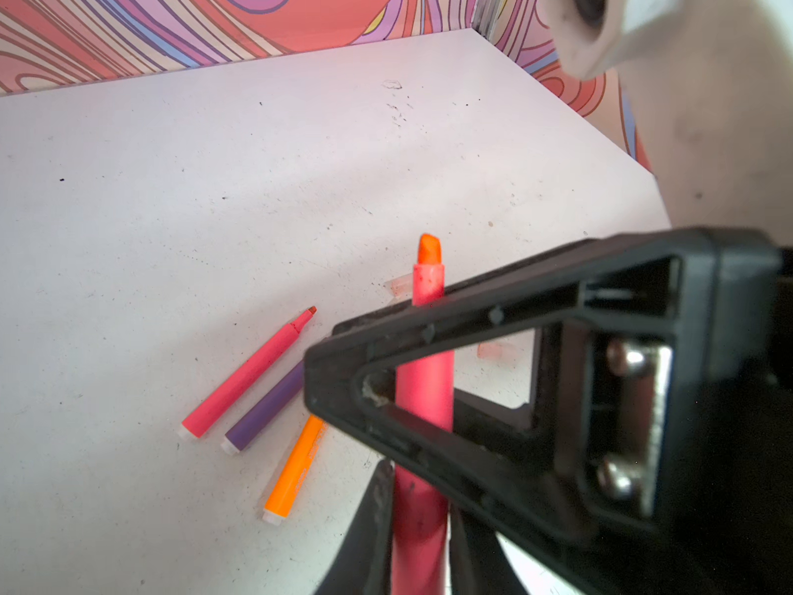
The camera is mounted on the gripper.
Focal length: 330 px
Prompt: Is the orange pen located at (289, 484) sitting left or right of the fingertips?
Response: left

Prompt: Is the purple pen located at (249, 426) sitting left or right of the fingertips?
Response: left

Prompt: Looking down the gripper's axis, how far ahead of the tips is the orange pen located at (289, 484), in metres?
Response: Roughly 0.081 metres ahead of the tips.

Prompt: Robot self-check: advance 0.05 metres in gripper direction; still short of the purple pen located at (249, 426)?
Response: yes

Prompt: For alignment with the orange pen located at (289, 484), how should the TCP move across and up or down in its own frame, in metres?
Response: You'd move 0.084 metres left and 0.115 metres down.

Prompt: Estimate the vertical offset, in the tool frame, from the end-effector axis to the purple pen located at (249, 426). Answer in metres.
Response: You'd move 0.093 metres down.

